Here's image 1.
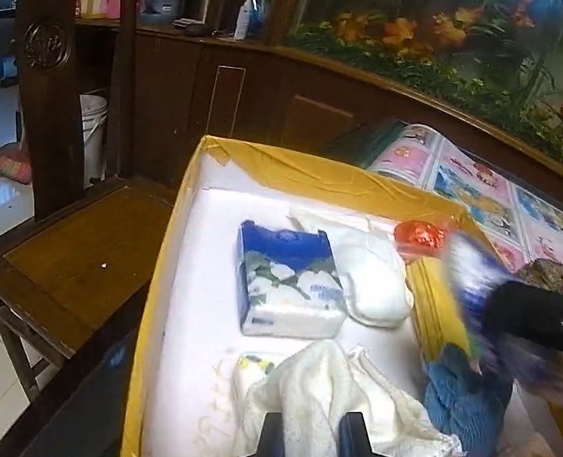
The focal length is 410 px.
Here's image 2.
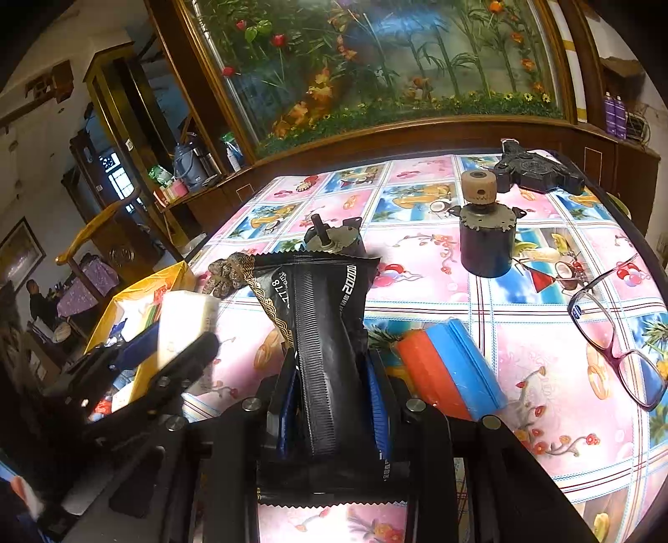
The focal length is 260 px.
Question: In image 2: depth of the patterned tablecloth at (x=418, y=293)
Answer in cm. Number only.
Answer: 23.4

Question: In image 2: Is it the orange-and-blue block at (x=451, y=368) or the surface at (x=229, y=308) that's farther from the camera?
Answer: surface at (x=229, y=308)

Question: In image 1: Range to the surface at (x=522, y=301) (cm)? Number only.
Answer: 12.2

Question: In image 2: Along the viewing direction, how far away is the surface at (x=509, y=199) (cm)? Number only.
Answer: 29.4

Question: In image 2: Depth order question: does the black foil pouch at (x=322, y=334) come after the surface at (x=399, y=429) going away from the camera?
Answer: Yes.

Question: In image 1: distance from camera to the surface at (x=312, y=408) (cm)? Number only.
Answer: 10.2

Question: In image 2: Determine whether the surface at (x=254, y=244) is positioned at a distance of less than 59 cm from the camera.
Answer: Yes.

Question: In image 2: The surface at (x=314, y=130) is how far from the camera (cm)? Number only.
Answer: 119.2

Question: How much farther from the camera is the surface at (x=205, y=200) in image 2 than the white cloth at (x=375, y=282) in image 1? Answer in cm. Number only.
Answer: 128.3

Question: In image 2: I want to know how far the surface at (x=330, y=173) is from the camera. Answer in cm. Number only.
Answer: 60.6

